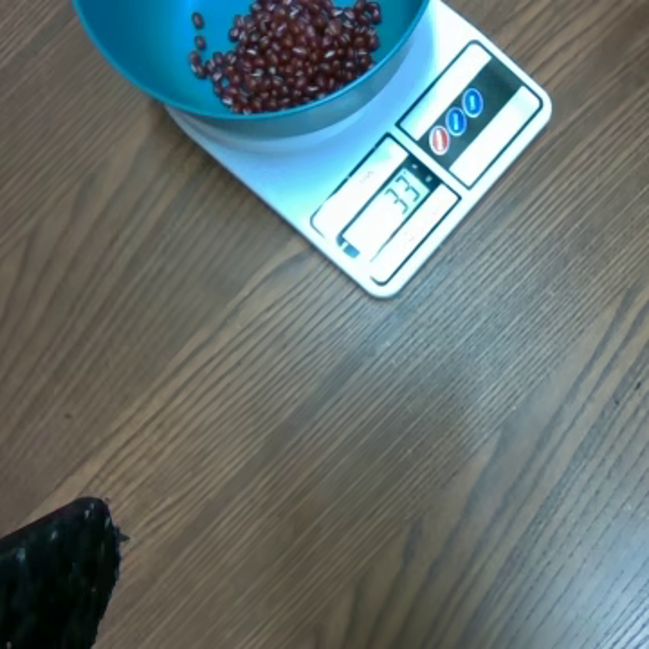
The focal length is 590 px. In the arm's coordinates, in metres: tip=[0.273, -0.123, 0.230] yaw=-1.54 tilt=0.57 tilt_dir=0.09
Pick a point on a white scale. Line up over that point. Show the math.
White scale: pixel (374, 182)
Where the gripper would land: (416, 434)
Offset right in the image ≈ -0.025 m
Offset up in the image ≈ 0.138 m
Image right, in the arm's axes = (cos(yaw), sin(yaw)) = (cos(-1.54), sin(-1.54)) = (0.031, -1.000)
Image up, in the arm's axes = (-sin(yaw), cos(yaw)) = (1.000, 0.031)
Move = offset right × image right + offset up × image up = -0.025 × (0.031, -1.000) + 0.138 × (1.000, 0.031) = (0.137, 0.029) m
Target = tip + move = (0.273, -0.123) + (0.137, 0.029) = (0.410, -0.094) m
Length of the move = √(0.137² + 0.029²) = 0.140 m
Lined up already (within 0.02 m)? 0.140 ≥ 0.02, so no
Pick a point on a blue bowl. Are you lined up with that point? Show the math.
Blue bowl: pixel (141, 29)
Where the gripper would land: (416, 434)
Offset right in the image ≈ -0.139 m
Offset up in the image ≈ 0.203 m
Image right, in the arm's axes = (cos(yaw), sin(yaw)) = (cos(-1.54), sin(-1.54)) = (0.031, -1.000)
Image up, in the arm's axes = (-sin(yaw), cos(yaw)) = (1.000, 0.031)
Move = offset right × image right + offset up × image up = -0.139 × (0.031, -1.000) + 0.203 × (1.000, 0.031) = (0.199, 0.145) m
Target = tip + move = (0.273, -0.123) + (0.199, 0.145) = (0.472, 0.022) m
Length of the move = √(0.199² + 0.145²) = 0.246 m
Lined up (within 0.02 m)? 0.246 ≥ 0.02, so no
